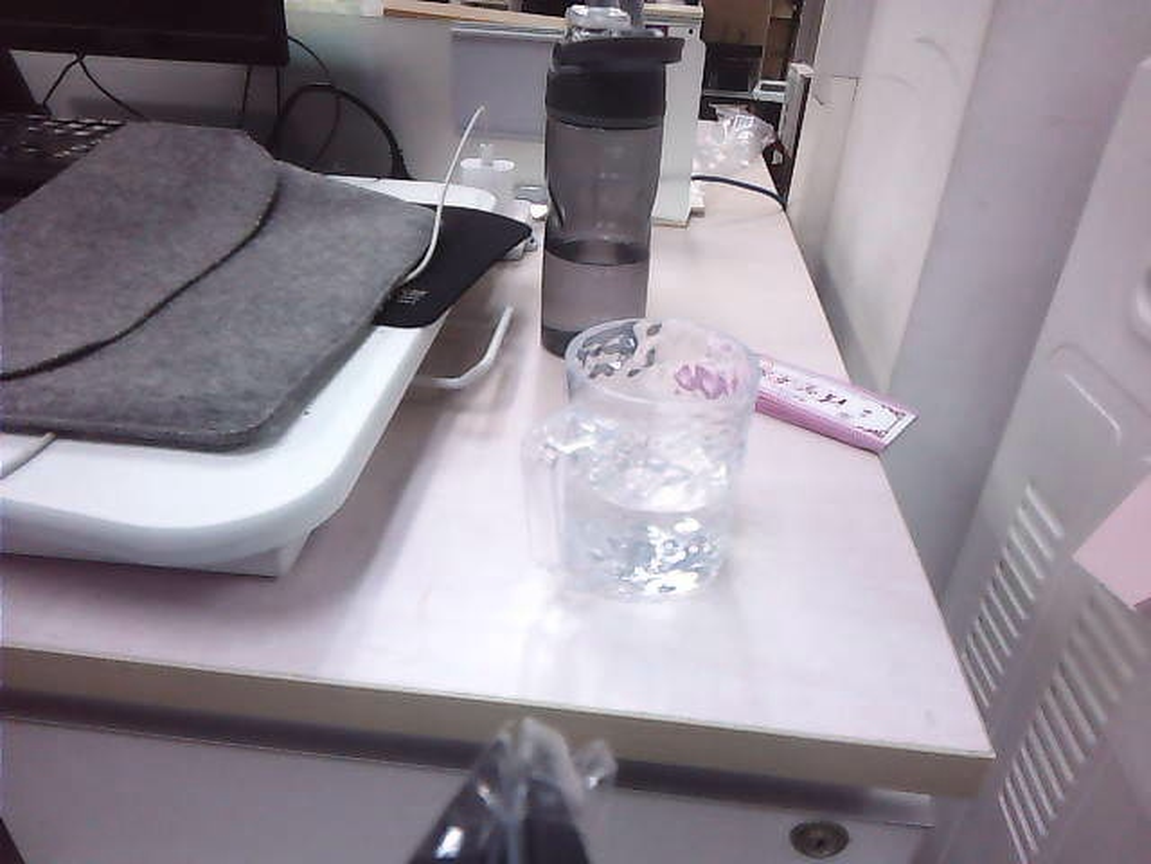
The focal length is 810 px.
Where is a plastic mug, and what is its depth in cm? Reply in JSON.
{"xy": [642, 459], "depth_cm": 32.3}
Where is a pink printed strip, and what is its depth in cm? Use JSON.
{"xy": [831, 400], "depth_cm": 49.0}
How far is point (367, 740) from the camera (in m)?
0.322
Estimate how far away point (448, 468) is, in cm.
42.7
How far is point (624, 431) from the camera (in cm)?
31.7
